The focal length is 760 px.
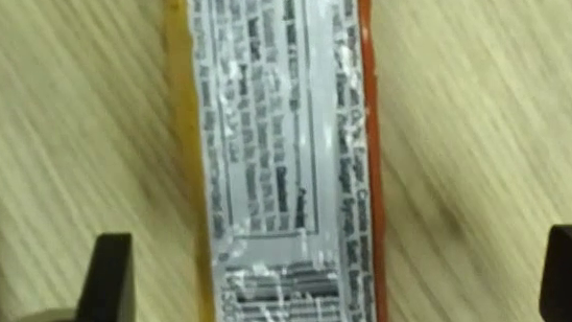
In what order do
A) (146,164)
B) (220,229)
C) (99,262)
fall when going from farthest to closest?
1. (146,164)
2. (220,229)
3. (99,262)

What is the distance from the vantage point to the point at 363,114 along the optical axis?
155 mm

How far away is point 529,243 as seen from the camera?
0.20 m

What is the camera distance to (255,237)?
15.8 centimetres

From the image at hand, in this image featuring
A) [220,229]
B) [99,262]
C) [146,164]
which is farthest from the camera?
[146,164]

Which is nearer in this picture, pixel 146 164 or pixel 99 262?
pixel 99 262

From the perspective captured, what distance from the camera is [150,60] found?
173 mm

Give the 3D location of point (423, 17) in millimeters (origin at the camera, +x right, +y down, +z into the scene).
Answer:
(31, -33, 179)

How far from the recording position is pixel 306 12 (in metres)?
0.15

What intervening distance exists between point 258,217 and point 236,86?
2.7cm

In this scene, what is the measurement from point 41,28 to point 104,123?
2.6 cm

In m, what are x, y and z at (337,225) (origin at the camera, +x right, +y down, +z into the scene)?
(0.010, 0.013, 0.158)

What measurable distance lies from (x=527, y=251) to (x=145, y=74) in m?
0.10

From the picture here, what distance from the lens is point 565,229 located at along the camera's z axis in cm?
15.8

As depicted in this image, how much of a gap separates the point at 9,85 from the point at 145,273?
5.5 centimetres

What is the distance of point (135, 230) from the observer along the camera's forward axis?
0.595 ft

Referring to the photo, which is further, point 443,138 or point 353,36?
point 443,138

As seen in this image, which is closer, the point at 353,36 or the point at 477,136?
the point at 353,36

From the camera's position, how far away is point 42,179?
0.17m

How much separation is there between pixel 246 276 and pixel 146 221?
0.03 metres

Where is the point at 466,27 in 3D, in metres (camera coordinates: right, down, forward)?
(0.041, -0.030, 0.181)

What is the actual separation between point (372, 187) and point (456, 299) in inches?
2.03

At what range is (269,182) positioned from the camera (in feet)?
0.51
